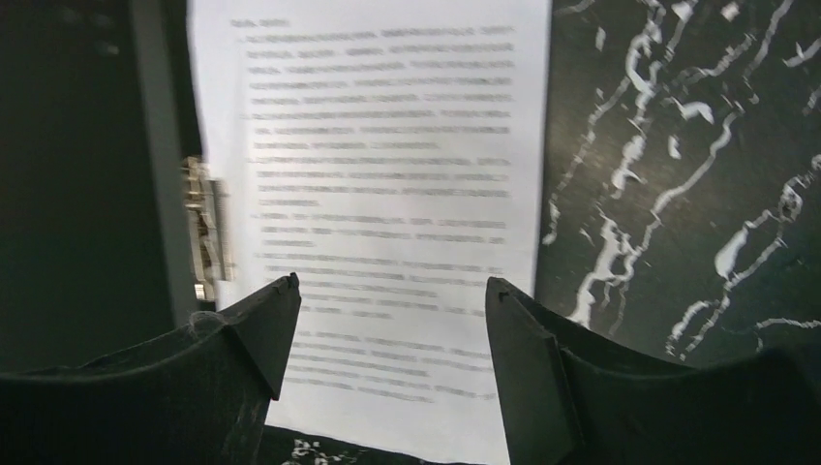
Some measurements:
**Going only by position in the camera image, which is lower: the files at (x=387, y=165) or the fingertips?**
The fingertips.

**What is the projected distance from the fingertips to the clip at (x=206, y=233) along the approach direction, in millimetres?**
About 108 millimetres.

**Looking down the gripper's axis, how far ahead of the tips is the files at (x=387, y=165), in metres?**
About 0.112 metres.

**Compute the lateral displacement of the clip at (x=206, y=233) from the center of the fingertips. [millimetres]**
Left 133 millimetres.

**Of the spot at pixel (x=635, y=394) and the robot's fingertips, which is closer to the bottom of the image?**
The spot at pixel (x=635, y=394).

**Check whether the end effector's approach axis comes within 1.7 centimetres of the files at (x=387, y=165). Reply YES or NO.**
NO.

